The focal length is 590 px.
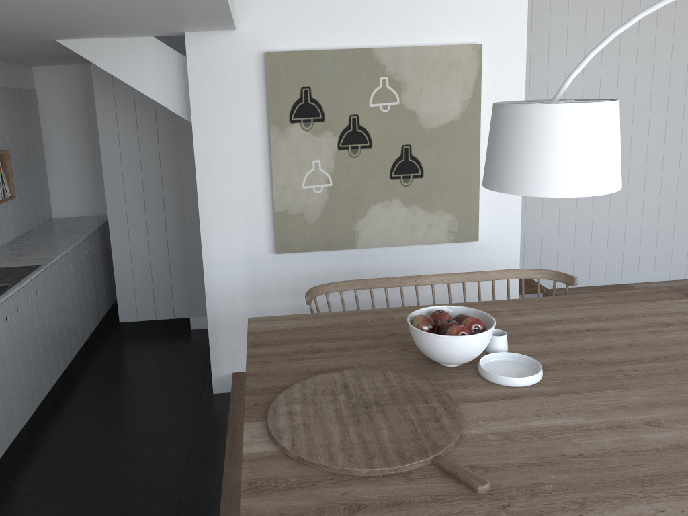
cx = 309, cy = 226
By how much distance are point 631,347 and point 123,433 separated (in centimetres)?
273

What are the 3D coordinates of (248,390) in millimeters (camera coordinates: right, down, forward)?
(-210, 567, 2046)

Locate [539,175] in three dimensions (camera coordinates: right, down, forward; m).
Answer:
(0.73, -0.16, 1.88)

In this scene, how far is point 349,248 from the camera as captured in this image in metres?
3.75

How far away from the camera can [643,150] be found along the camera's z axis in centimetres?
512

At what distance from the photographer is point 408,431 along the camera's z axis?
67.6 inches

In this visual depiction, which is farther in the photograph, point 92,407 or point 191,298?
point 191,298

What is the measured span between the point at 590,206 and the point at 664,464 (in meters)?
4.02

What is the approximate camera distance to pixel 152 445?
335 centimetres

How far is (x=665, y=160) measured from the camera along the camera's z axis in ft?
16.9

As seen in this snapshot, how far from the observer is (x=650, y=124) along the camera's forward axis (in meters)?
5.08

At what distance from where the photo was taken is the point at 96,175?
5606mm

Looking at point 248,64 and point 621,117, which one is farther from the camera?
point 621,117

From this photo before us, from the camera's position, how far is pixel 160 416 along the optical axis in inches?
144

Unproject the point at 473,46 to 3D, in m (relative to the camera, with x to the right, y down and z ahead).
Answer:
(0.98, -1.08, 3.56)

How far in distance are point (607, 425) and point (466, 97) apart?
2334mm

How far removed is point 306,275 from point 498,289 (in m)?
1.29

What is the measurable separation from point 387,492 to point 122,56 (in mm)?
3038

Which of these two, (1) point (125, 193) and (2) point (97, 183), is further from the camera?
(2) point (97, 183)

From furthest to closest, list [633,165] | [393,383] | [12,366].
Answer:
[633,165] → [12,366] → [393,383]

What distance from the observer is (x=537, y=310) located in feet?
8.79

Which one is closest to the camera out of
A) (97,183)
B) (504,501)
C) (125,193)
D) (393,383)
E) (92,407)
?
(504,501)

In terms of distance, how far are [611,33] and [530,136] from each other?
16.0 inches
